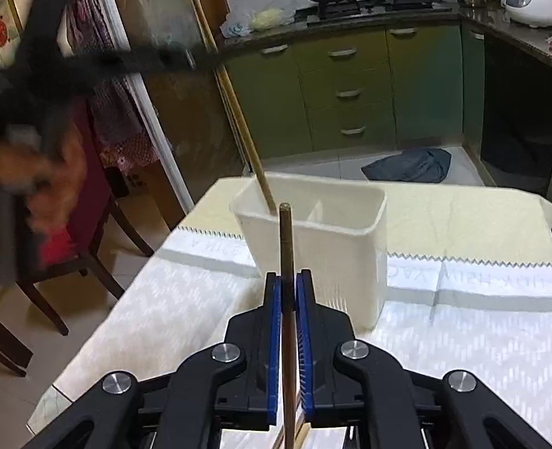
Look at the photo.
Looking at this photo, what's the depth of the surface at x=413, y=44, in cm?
I'd estimate 143.3 cm.
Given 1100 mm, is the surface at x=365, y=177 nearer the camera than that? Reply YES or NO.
NO.
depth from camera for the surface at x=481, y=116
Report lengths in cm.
It's 139.5 cm away.
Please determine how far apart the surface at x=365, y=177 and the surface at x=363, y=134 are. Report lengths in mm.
It comes to 244 mm.
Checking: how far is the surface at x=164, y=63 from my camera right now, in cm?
16.2 cm or so.
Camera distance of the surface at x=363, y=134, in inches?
Maybe 71.8 in.
